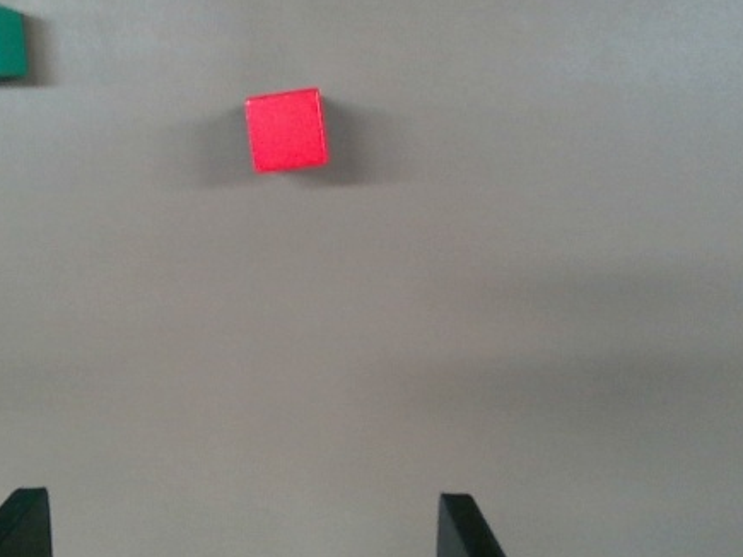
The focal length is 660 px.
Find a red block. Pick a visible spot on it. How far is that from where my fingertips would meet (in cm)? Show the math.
Where the fingertips would meet: at (251, 510), depth ≈ 16.4 cm
Red block: at (287, 132), depth ≈ 46.7 cm
Forward = object depth - fingertip depth = 46.7 - 16.4 = 30.3 cm
Right of the fingertips ≈ 0.6 cm
Down from the fingertips ≈ -15.6 cm
Straight-line distance = sqrt(forward^2 + right^2 + down^2) = sqrt(30.3^2 + 0.6^2 + (-15.6)^2) = 34.1 cm
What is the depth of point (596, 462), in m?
0.56
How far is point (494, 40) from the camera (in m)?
0.50
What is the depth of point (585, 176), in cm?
51.8
